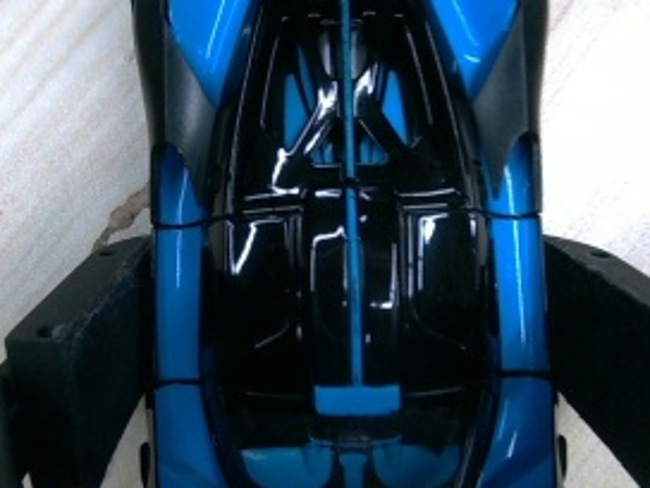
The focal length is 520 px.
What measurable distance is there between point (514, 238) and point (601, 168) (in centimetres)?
4.8

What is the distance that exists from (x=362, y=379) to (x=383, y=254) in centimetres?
1.7

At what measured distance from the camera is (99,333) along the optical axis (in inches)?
2.51

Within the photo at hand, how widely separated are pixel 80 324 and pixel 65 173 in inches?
2.18

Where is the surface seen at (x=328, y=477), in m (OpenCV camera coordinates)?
(0.000, 0.032, 0.072)

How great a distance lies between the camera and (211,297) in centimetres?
7.2

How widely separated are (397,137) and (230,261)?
1.12 inches

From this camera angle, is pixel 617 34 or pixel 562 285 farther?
pixel 617 34

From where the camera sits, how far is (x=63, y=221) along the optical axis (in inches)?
4.08

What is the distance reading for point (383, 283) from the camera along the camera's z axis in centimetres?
6.9

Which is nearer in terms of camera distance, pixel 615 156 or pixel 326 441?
pixel 326 441

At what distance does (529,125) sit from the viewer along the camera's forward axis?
0.072 m

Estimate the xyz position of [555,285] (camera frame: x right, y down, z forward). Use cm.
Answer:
(3.6, 0.7, 8.3)

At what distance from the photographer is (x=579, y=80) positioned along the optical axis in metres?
0.108

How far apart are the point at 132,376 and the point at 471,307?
49 mm

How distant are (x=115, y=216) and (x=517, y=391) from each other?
0.263ft

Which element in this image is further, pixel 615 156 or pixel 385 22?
pixel 615 156

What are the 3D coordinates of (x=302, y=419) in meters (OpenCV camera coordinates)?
(-0.003, 0.024, 0.070)

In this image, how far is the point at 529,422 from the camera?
0.073 meters

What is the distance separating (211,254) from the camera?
72 mm

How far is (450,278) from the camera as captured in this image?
0.235 feet
